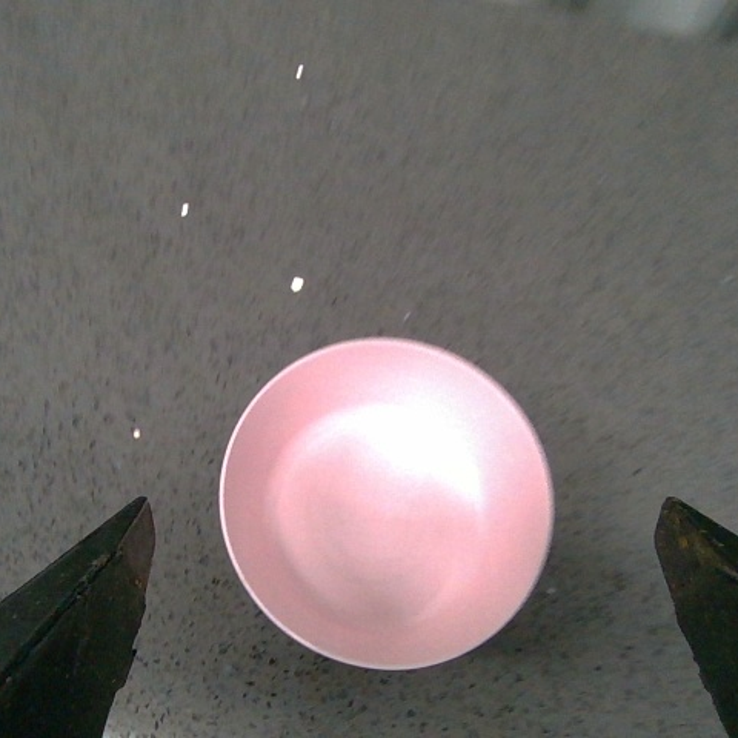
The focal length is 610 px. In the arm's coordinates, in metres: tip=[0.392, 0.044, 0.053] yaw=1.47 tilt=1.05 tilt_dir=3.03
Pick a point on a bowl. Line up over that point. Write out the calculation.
Bowl: at (389, 503)
Spot straight below the gripper: (348, 634)
Error right in the picture ≈ 0.018 m
Error up in the picture ≈ 0.053 m
Picture right, in the arm's axes = (cos(yaw), sin(yaw)) = (cos(1.47), sin(1.47)) = (0.101, 0.995)
Picture up, in the arm's axes = (-sin(yaw), cos(yaw)) = (-0.995, 0.101)
Move = error right × picture right + error up × picture up = 0.018 × (0.101, 0.995) + 0.053 × (-0.995, 0.101) = (-0.051, 0.023) m
New position = tip + move = (0.392, 0.044) + (-0.051, 0.023) = (0.341, 0.067) m
Distance to move = √((-0.051)² + 0.023²) = 0.056 m
Lined up to begin with (within 0.02 m)? 0.056 ≥ 0.02, so no
